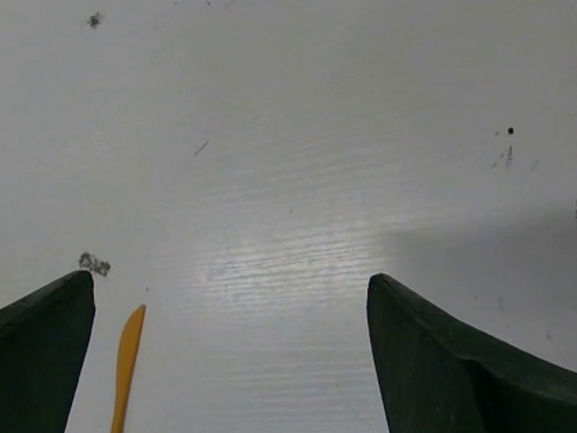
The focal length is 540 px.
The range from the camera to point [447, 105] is 26 centimeters.
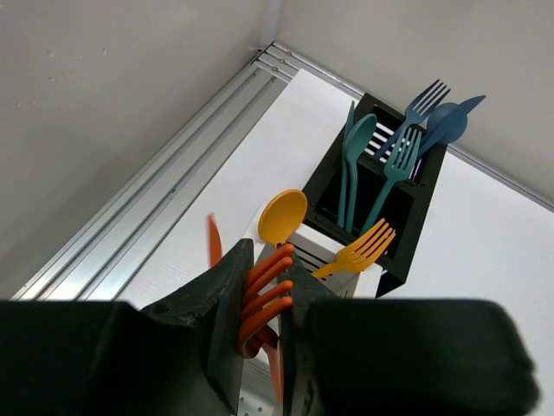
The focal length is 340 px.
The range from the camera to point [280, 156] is 46 centimeters.
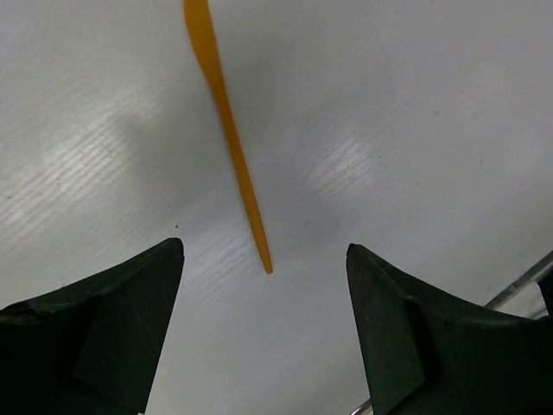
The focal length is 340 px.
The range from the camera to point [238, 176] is 22 centimeters.
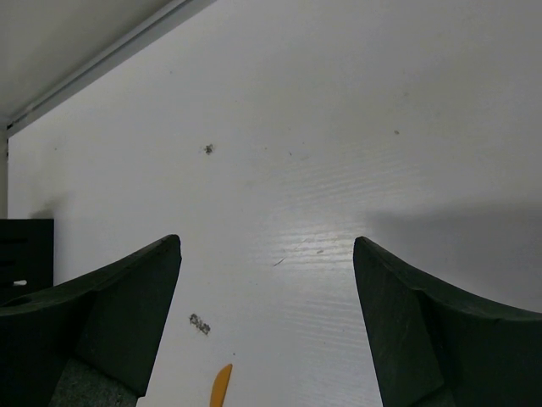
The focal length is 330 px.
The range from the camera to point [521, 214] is 18 centimeters.
